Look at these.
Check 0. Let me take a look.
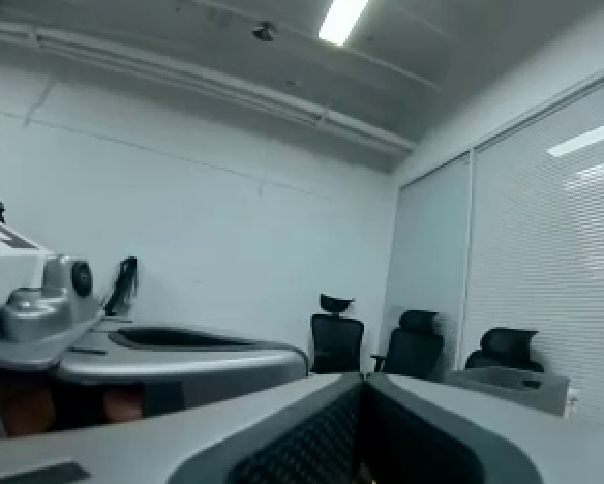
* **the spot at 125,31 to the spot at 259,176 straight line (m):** 2.3
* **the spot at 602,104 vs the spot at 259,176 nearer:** spot at 602,104
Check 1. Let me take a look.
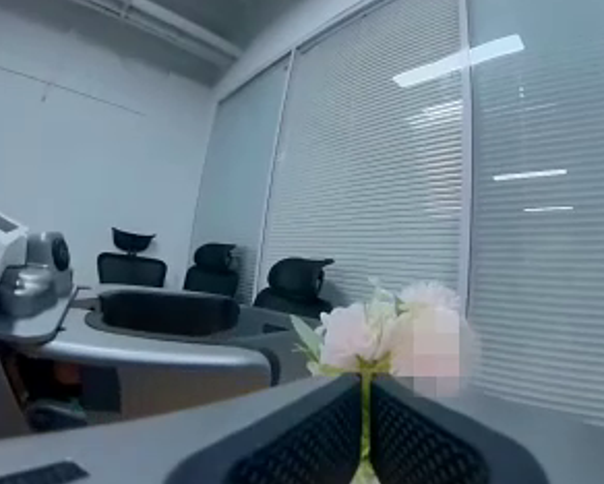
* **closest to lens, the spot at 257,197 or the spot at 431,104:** spot at 431,104
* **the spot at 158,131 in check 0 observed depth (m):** 2.8
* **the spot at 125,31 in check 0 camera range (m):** 2.9
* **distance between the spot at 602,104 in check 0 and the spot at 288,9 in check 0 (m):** 2.7
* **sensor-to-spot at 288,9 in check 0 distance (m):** 2.6
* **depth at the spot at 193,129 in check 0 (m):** 2.9
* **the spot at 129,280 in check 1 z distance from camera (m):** 2.2
